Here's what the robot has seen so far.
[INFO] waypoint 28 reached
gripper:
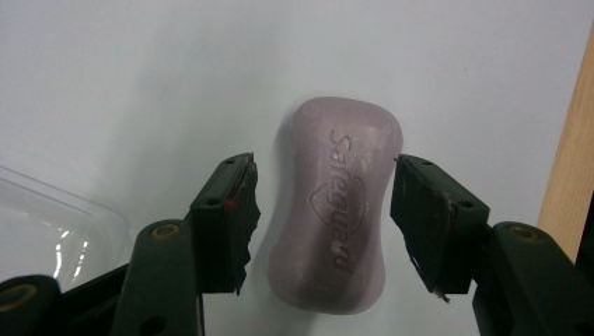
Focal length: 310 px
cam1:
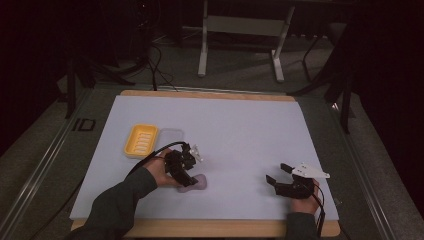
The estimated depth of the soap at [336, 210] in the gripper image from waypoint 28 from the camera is 12.3 cm.
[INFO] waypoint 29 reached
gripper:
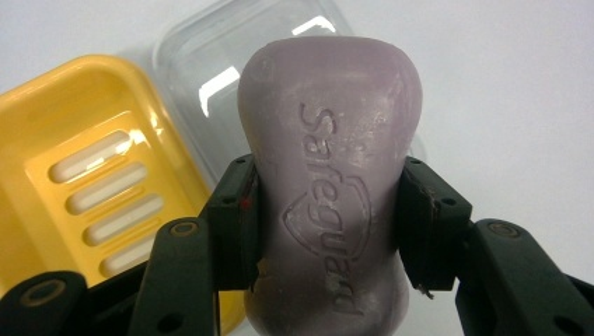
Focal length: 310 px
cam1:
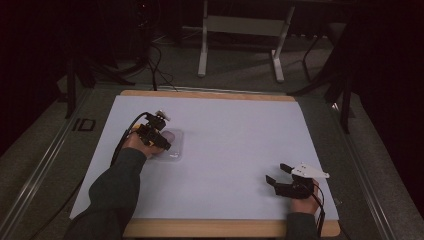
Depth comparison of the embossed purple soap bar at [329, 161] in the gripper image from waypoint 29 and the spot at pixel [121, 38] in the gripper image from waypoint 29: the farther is the spot at pixel [121, 38] in the gripper image from waypoint 29.
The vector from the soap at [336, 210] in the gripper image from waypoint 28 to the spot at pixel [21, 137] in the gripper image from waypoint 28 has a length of 16.3 cm.
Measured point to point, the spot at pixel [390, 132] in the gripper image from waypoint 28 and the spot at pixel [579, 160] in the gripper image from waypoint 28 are 11.2 cm apart.
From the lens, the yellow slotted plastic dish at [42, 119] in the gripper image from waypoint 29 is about 13.3 cm away.
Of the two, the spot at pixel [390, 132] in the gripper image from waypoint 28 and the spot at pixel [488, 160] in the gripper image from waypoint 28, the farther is the spot at pixel [488, 160] in the gripper image from waypoint 28.
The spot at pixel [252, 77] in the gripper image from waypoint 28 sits 15.9 cm from the camera.
